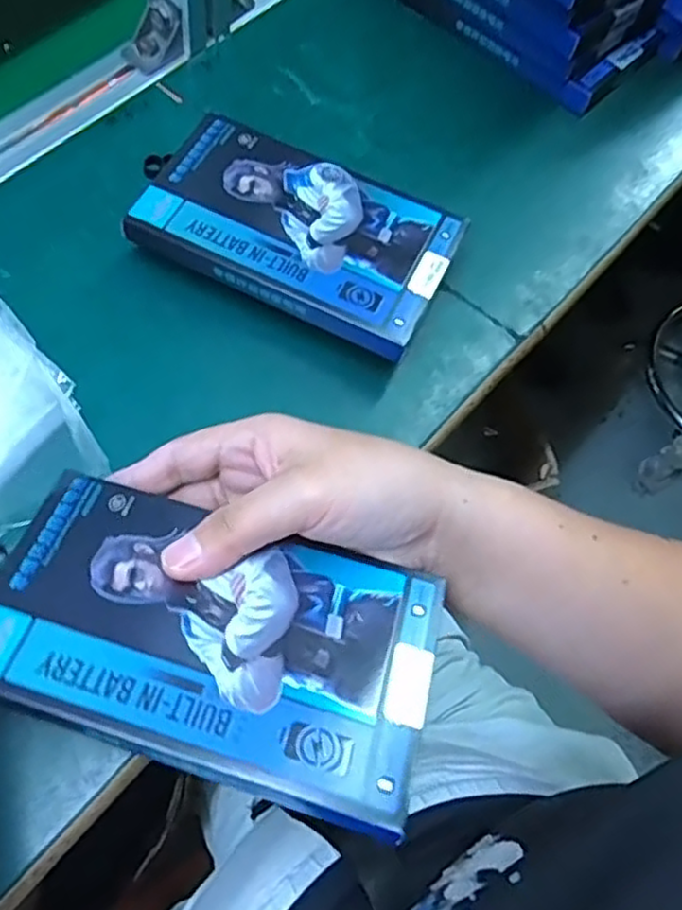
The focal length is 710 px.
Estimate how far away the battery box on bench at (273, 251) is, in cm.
39.3
